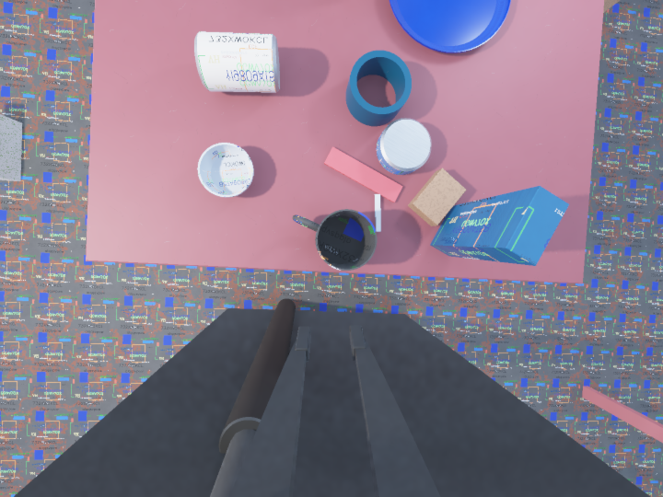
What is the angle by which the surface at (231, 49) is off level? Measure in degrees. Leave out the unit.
3

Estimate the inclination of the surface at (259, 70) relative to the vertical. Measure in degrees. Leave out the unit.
48

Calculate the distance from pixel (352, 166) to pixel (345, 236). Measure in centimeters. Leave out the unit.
12

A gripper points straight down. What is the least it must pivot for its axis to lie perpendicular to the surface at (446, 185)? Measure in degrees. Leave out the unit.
0

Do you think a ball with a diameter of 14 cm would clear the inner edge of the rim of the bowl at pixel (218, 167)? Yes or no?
no

